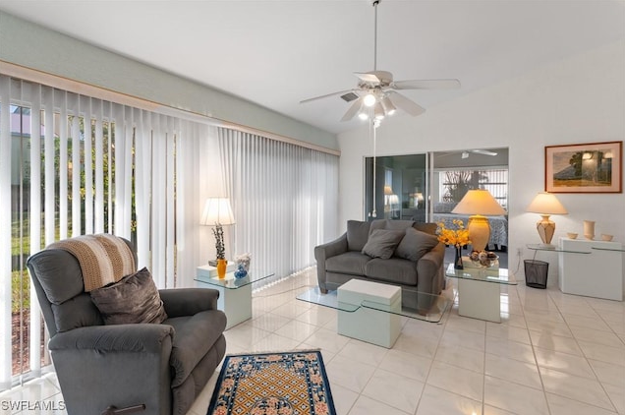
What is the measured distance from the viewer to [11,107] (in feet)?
6.74

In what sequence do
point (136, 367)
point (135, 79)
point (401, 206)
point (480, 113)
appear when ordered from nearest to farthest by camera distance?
point (136, 367)
point (135, 79)
point (480, 113)
point (401, 206)

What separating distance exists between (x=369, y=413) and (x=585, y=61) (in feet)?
16.8

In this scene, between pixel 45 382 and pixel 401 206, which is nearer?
pixel 45 382

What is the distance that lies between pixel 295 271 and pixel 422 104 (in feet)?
11.5

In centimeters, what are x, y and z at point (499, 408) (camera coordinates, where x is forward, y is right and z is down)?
(187, 116, 124)

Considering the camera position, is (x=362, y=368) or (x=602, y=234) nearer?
(x=362, y=368)

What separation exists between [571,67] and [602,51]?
1.08 feet

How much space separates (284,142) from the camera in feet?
15.0

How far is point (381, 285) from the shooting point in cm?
288

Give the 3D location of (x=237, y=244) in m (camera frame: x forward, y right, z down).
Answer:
(3.86, -0.96, 0.47)

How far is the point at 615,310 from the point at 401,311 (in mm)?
2616

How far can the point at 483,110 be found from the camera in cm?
479

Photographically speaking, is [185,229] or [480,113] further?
[480,113]

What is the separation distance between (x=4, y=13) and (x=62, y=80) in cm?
45

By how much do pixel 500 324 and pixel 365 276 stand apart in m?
1.44

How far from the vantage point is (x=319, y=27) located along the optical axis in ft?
8.63

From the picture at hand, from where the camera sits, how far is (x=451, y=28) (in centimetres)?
295

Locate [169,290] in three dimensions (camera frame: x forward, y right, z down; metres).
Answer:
(2.33, -1.11, 0.64)

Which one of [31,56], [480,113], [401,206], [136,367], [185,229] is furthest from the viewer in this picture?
[401,206]

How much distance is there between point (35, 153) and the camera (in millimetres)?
2152

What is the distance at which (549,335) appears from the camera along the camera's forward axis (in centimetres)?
280

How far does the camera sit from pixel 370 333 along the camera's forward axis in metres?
2.70
